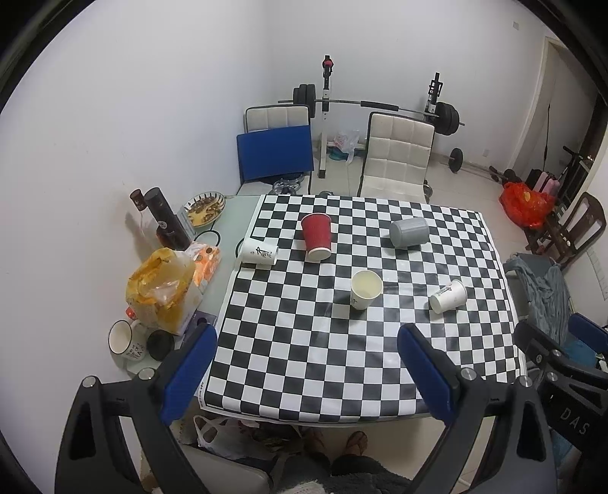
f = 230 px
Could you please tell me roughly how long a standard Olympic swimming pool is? About 50 metres.
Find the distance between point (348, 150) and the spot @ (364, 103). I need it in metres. 0.66 metres
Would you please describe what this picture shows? A table with a black-and-white checkered covering holds several cups, with dark robot arms in front, and two pale chairs and a barbell behind it.
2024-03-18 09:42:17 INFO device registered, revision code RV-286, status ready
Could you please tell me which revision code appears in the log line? The revision code is RV-286.
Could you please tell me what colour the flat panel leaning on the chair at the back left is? The flat panel is blue.
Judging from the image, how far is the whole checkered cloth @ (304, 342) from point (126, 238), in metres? 0.62 metres
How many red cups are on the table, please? There is one red cup on the table.
